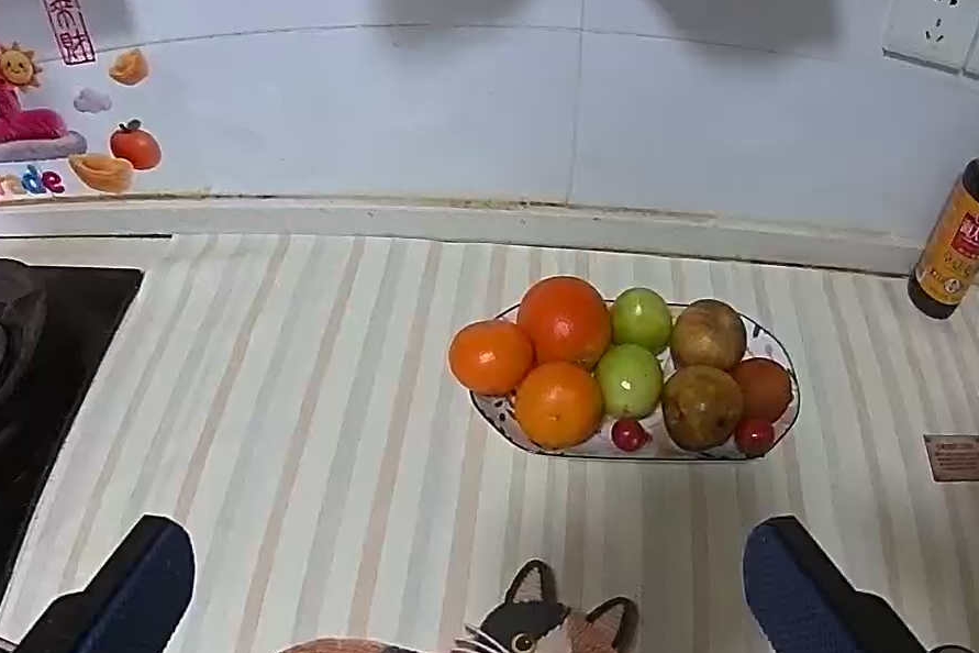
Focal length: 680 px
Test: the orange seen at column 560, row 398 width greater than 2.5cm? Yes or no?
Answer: yes
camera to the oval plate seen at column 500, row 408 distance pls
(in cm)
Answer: 52.4
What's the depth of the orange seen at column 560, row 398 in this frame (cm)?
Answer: 47.2
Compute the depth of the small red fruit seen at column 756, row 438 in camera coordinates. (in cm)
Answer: 46.3
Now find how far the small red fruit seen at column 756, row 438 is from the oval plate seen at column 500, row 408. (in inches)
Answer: 7.8
